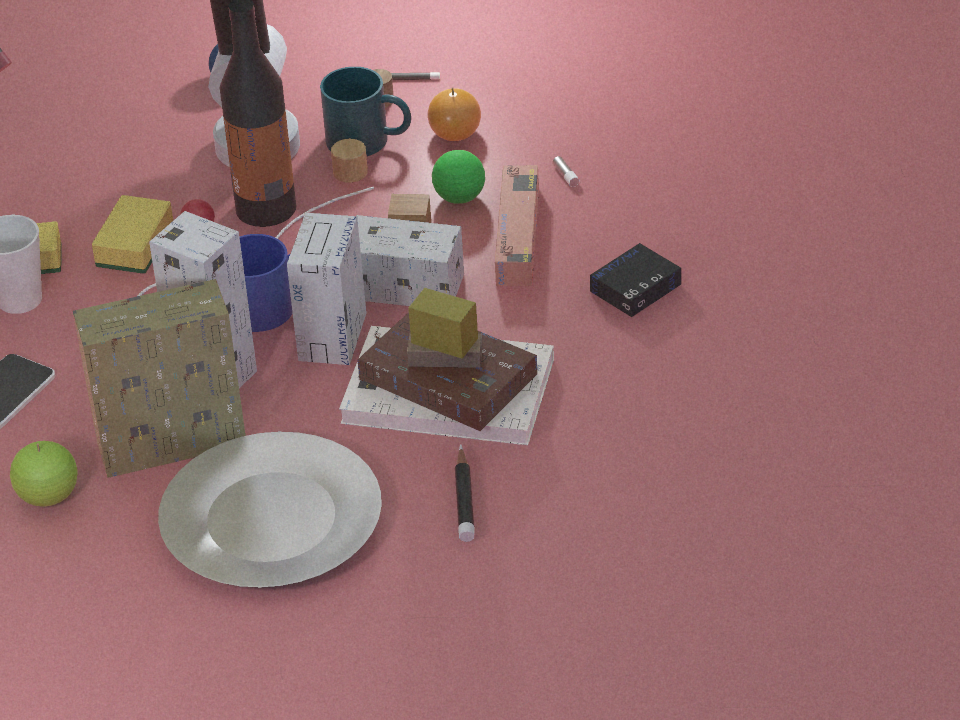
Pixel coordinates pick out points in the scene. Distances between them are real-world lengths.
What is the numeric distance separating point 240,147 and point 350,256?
0.871 feet

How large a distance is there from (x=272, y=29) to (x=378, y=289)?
40.5 cm

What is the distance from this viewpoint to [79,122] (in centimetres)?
357.1

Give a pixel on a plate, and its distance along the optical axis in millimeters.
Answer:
[269,509], 2995 millimeters

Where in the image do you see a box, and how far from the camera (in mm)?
(160,376), 2981 mm

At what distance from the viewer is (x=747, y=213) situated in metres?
3.360

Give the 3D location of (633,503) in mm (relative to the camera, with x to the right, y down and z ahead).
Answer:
(167, 157, 2981)

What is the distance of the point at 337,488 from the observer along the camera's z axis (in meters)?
3.010

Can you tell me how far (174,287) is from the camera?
10.035 ft

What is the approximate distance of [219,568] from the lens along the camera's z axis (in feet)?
9.567

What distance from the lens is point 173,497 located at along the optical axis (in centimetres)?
299.9

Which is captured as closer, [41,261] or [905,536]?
[905,536]

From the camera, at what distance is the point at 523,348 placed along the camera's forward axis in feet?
10.339

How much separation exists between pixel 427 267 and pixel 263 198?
268mm

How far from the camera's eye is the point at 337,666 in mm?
2818

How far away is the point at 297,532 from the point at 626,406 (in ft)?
1.350

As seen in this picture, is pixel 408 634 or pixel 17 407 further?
pixel 17 407

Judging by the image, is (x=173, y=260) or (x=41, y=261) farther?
(x=41, y=261)

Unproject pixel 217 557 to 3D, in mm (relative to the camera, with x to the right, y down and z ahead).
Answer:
(-282, 212, 2935)
